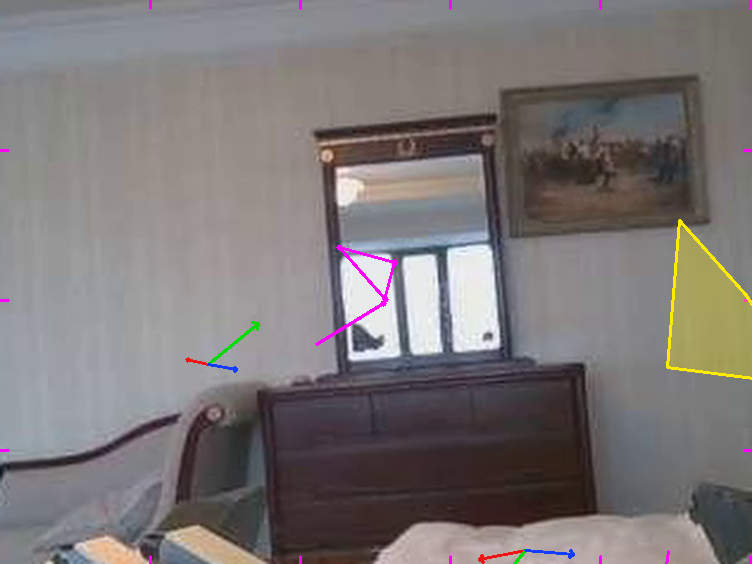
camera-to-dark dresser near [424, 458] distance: 3.27 m.
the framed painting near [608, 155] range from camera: 3.77 m.
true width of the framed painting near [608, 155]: 0.79 m.
